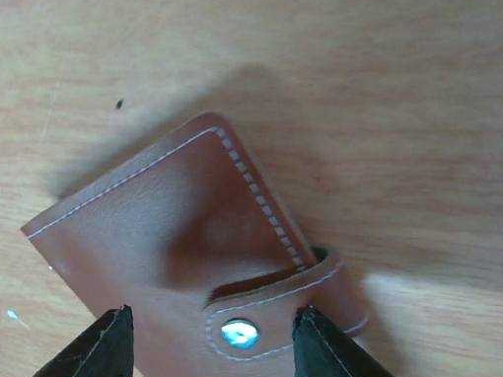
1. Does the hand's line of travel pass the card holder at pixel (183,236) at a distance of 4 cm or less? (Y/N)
Y
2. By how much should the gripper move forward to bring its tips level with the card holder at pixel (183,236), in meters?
Roughly 0.011 m
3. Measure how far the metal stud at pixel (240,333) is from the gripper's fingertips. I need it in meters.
Roughly 0.008 m
